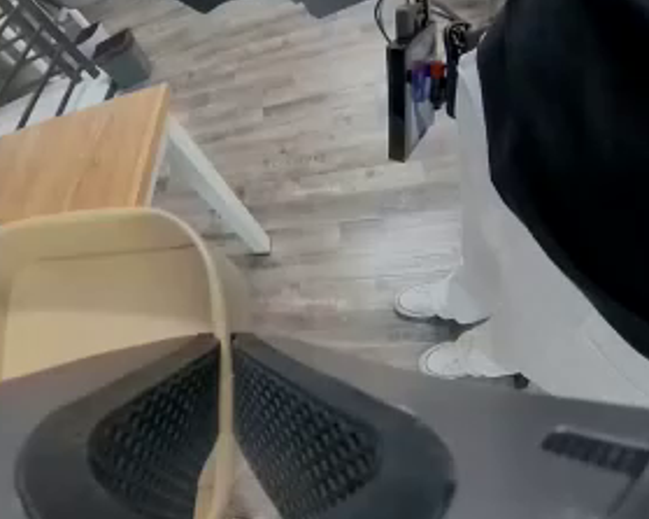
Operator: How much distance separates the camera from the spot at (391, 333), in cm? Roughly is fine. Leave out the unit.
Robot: 107
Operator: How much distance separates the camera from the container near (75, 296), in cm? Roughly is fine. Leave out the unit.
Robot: 15
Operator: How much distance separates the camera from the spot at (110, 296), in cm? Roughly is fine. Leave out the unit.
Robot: 15
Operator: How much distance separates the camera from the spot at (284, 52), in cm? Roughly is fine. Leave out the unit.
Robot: 148
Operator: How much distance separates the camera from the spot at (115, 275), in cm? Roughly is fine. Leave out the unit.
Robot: 15
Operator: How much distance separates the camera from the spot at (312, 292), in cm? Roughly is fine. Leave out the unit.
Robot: 114
